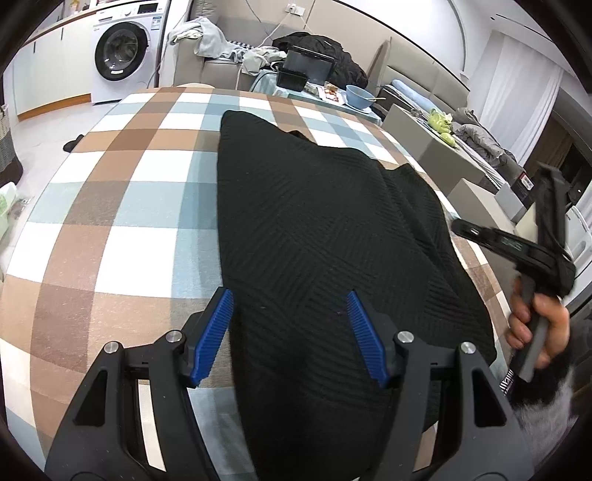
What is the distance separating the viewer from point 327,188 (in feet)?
0.792

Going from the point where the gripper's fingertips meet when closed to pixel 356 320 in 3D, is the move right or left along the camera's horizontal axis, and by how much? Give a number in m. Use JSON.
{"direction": "right", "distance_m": 0.032}

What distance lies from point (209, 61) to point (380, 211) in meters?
1.510

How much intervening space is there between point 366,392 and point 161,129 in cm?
38.7

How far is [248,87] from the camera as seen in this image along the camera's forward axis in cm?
127.0

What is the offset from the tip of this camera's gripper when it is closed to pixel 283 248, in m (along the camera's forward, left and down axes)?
(0.042, 0.003, -0.023)

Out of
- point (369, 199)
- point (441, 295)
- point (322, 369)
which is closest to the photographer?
point (322, 369)

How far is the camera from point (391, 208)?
253 mm

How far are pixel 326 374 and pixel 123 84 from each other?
2007mm

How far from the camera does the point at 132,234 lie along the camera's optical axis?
163 millimetres

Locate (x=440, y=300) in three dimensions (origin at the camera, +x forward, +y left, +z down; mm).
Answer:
(187, -155, 67)

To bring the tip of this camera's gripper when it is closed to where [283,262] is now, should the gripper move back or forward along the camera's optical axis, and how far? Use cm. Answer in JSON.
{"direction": "forward", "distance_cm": 3.5}

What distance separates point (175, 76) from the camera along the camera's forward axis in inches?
43.95

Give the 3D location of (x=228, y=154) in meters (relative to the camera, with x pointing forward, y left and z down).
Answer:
(0.216, 0.060, -0.080)

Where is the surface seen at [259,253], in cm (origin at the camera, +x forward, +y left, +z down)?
(16.2, 2.1, 1.4)

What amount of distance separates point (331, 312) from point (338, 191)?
14.0cm

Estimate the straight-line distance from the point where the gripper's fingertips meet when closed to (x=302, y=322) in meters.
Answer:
0.028

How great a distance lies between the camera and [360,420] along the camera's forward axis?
10.5cm

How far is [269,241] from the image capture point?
171mm

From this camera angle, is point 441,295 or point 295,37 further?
point 295,37

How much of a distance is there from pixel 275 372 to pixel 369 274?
11.5 centimetres

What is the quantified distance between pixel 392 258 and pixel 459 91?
4.055 meters

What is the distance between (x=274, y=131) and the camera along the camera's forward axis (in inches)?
10.96

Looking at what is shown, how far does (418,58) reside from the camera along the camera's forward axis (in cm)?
187.9

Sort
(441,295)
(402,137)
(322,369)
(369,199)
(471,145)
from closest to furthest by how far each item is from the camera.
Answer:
1. (322,369)
2. (441,295)
3. (369,199)
4. (402,137)
5. (471,145)

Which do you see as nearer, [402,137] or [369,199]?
[369,199]

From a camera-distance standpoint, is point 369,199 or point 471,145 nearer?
point 369,199
